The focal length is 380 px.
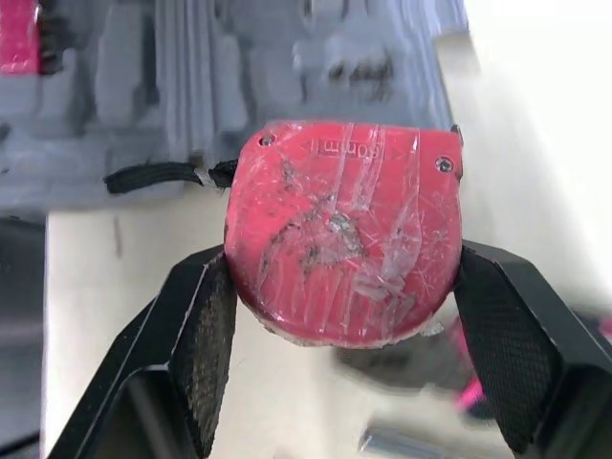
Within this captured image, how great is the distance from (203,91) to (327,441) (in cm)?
16.8

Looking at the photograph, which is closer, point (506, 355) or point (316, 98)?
point (506, 355)

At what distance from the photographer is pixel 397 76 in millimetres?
196

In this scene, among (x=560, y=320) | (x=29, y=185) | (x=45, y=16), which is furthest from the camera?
(x=45, y=16)

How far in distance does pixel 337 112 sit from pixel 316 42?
0.039 meters

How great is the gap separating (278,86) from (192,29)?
0.049 m

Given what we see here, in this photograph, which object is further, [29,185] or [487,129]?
[487,129]

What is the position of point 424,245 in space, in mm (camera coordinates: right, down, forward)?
(27, 3, 88)

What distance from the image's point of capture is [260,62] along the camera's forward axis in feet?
0.620

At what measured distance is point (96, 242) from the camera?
0.171 m

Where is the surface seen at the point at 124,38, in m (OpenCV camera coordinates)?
(-0.090, -0.094, 0.180)

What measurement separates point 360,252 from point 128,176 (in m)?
0.113

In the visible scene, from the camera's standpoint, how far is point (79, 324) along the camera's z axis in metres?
0.162

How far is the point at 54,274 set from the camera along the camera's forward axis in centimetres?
16.5

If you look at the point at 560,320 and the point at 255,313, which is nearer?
the point at 560,320

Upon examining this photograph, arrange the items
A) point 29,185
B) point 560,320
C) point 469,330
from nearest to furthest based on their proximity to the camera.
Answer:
point 560,320
point 469,330
point 29,185

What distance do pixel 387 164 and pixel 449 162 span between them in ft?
0.054

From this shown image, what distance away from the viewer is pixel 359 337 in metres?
0.086

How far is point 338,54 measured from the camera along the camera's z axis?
19.3 centimetres

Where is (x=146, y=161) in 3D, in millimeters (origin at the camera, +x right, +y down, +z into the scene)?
(-76, -33, 174)

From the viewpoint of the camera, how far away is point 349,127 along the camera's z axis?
0.098 metres

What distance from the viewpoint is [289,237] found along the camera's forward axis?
0.089 metres

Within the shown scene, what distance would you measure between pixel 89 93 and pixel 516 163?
21.9 centimetres
